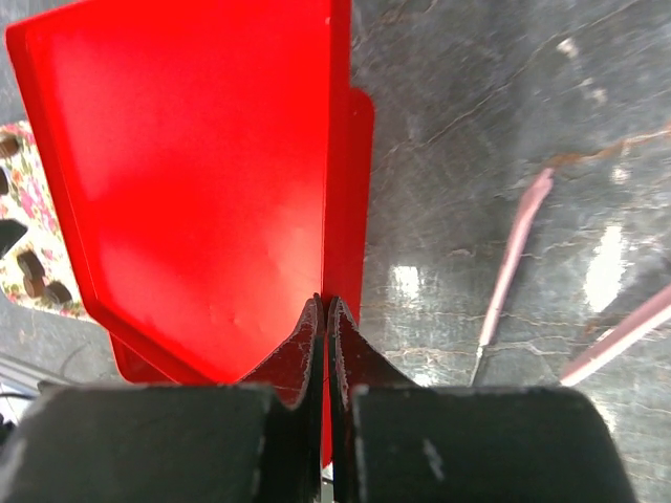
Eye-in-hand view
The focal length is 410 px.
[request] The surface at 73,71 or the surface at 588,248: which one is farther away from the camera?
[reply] surface at 73,71
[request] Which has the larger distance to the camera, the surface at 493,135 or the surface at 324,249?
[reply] surface at 493,135
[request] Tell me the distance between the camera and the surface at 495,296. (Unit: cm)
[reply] 22.9
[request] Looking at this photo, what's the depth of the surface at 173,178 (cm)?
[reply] 20.5
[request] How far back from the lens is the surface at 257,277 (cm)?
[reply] 18.6
